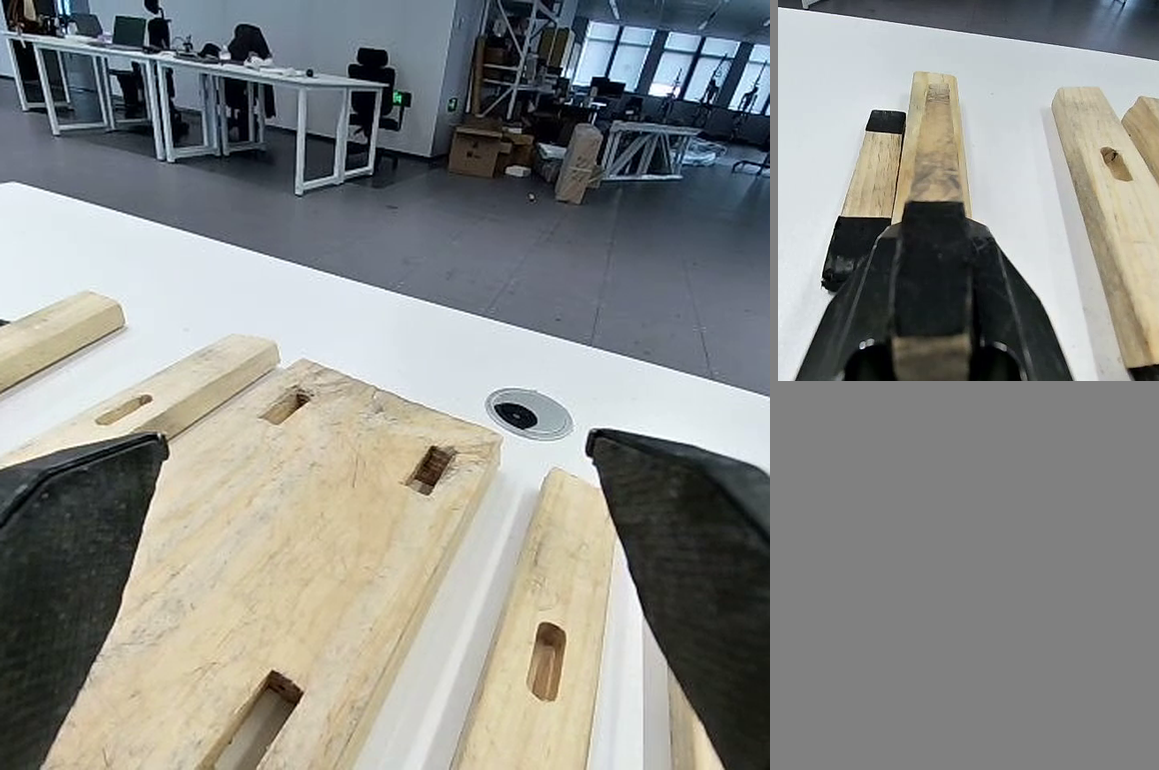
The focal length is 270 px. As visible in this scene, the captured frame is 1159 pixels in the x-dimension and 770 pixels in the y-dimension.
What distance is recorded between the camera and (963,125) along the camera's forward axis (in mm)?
213

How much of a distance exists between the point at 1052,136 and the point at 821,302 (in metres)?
0.19

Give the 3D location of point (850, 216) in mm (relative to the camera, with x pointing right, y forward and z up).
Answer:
(-54, 118, -12)

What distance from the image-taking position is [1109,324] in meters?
0.12

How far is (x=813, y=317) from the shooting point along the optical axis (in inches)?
3.85

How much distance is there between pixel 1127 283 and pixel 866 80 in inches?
9.72

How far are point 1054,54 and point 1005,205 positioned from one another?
286 millimetres

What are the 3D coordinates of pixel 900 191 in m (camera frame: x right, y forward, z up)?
(-0.034, 0.131, 0.000)

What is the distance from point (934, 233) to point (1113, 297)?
94mm

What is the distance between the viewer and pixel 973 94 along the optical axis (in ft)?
0.84

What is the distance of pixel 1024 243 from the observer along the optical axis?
0.459 feet

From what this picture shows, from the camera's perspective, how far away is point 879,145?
15.9 cm

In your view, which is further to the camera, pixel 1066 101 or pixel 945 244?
pixel 1066 101

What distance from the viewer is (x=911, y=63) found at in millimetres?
285

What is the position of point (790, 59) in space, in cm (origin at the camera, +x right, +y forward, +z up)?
(-17.1, 25.5, 12.6)

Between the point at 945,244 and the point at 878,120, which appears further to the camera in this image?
the point at 878,120

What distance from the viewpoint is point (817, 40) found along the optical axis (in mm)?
296

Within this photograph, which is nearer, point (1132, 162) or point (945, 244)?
point (945, 244)

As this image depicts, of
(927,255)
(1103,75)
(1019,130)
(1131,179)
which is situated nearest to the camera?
(927,255)

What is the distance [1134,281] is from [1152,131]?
143 mm

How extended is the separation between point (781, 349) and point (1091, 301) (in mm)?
129

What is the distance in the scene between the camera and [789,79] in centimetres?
22.7

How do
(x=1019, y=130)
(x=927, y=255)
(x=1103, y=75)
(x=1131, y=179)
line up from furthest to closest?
(x=1103, y=75)
(x=1019, y=130)
(x=1131, y=179)
(x=927, y=255)
